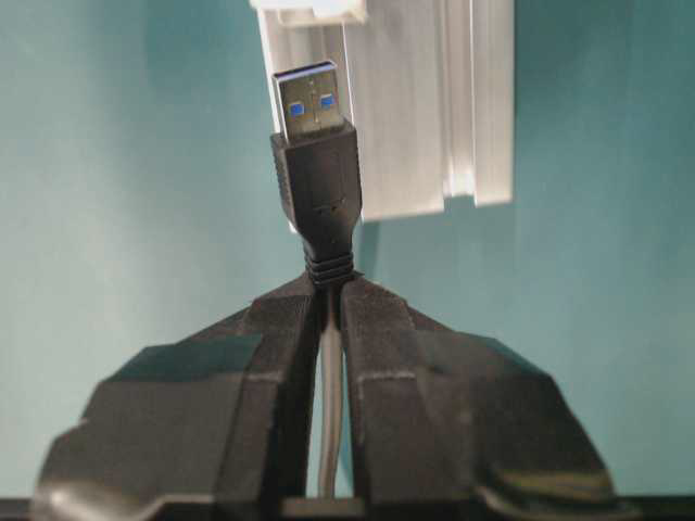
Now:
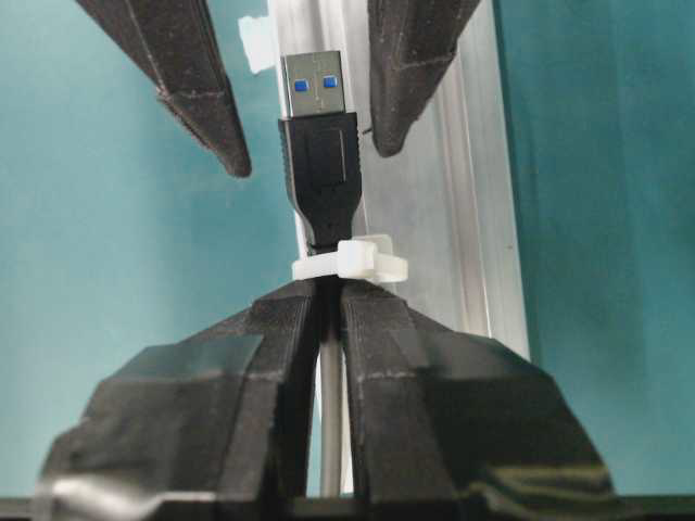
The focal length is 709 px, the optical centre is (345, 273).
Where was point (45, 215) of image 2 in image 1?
out of view
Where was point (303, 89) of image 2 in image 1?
moved
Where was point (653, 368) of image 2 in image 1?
[637, 99]
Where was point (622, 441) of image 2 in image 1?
[592, 176]
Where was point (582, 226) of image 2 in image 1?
out of view
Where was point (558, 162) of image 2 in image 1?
out of view
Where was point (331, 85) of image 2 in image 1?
moved
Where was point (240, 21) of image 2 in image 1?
out of view
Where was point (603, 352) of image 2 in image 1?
[588, 80]
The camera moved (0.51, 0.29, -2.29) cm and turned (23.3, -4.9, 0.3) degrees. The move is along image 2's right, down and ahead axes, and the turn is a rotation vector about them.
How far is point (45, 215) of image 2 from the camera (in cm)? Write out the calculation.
Same point in image 1: out of view, so can't triangulate
Estimated depth ≈ 21.5 cm
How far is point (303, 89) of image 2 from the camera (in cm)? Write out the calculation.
Same point in image 1: it moved, so can't triangulate
Estimated depth ≈ 14.8 cm
